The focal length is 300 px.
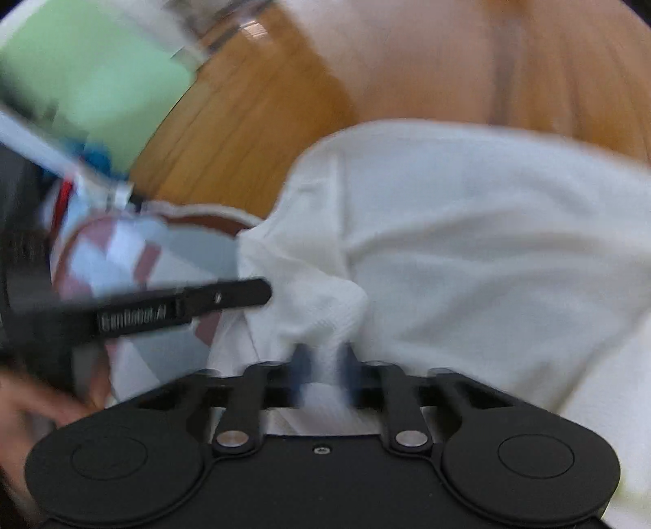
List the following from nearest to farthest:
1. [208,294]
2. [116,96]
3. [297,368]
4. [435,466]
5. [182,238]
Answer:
[435,466], [297,368], [208,294], [182,238], [116,96]

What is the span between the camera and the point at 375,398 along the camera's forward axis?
8.8 cm

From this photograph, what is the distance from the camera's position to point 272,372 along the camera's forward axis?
97mm

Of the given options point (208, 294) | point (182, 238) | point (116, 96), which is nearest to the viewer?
point (208, 294)

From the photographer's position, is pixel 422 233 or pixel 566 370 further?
pixel 422 233

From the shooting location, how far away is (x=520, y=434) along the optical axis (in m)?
0.05

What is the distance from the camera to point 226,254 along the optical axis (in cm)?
26.9

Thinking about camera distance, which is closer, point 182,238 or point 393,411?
point 393,411

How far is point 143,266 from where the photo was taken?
349 mm

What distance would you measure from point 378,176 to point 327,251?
2.30 inches

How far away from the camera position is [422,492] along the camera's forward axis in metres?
0.04

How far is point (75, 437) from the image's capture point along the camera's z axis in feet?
0.15

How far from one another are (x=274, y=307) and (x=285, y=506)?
12.5cm

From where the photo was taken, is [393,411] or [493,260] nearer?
[393,411]

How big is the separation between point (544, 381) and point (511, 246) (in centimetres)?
6.9

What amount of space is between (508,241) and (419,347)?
0.07m

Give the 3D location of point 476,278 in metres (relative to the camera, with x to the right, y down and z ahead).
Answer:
(0.076, -0.005, 0.136)

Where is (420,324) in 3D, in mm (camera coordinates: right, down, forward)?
(49, 17, 143)

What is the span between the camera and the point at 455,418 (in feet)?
0.21

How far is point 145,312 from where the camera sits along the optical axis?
4.87 inches

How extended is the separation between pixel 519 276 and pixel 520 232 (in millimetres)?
23

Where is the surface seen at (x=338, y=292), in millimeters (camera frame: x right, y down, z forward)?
(10, 2, 150)

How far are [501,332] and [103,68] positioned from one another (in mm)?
952
